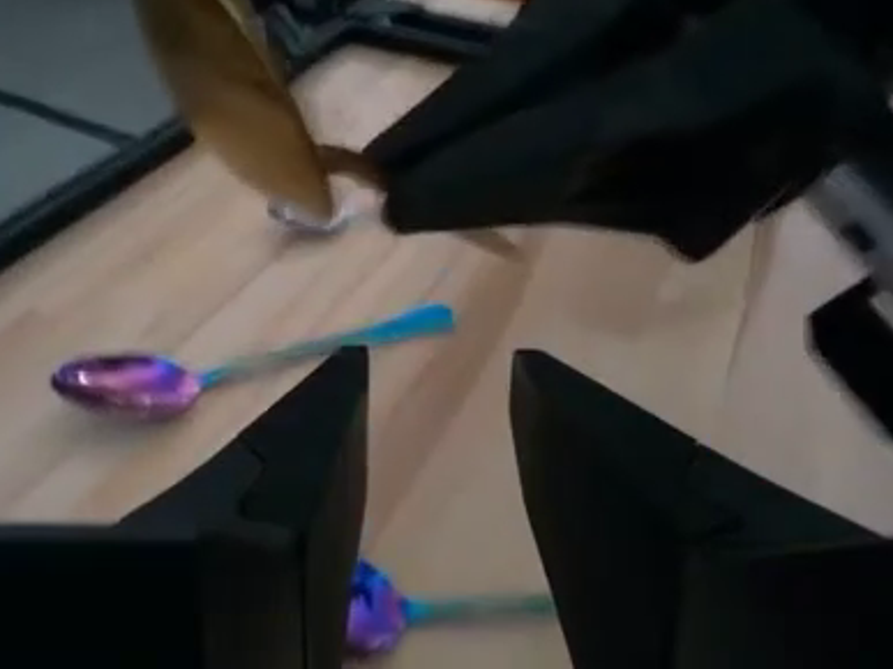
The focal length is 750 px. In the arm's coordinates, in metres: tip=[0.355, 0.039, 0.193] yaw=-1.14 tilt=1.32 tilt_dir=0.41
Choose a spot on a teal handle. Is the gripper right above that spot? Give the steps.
Teal handle: at (428, 321)
Going straight down, the gripper lands: below the picture
Error right in the picture ≈ 0.025 m
Error up in the picture ≈ 0.244 m
Picture right, in the arm's axes = (cos(yaw), sin(yaw)) = (cos(-1.14), sin(-1.14)) = (0.418, -0.909)
Picture up, in the arm's axes = (-sin(yaw), cos(yaw)) = (0.909, 0.418)
Move = error right × picture right + error up × picture up = 0.025 × (0.418, -0.909) + 0.244 × (0.909, 0.418) = (0.232, 0.079) m
New position = tip + move = (0.355, 0.039) + (0.232, 0.079) = (0.587, 0.118) m
Distance to move = √(0.232² + 0.079²) = 0.245 m
Lined up (within 0.02 m)? 0.245 ≥ 0.02, so no
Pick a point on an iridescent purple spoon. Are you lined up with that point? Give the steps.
Iridescent purple spoon: at (139, 384)
Going straight down, the gripper lands: below the picture
Error right in the picture ≈ -0.114 m
Error up in the picture ≈ 0.177 m
Picture right, in the arm's axes = (cos(yaw), sin(yaw)) = (cos(-1.14), sin(-1.14)) = (0.418, -0.909)
Picture up, in the arm's axes = (-sin(yaw), cos(yaw)) = (0.909, 0.418)
Move = error right × picture right + error up × picture up = -0.114 × (0.418, -0.909) + 0.177 × (0.909, 0.418) = (0.113, 0.178) m
New position = tip + move = (0.355, 0.039) + (0.113, 0.178) = (0.468, 0.217) m
Distance to move = √(0.113² + 0.178²) = 0.211 m
Lined up (within 0.02 m)? 0.211 ≥ 0.02, so no
